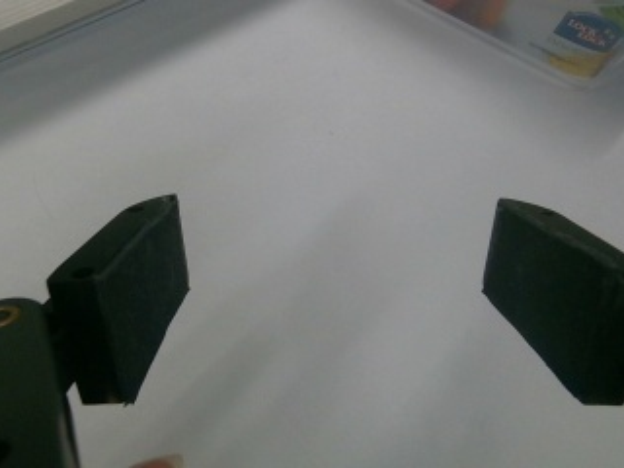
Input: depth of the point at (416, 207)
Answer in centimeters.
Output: 18.9
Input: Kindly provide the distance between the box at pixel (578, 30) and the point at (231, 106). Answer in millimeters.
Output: 185
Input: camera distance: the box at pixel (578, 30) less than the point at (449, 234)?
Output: No.
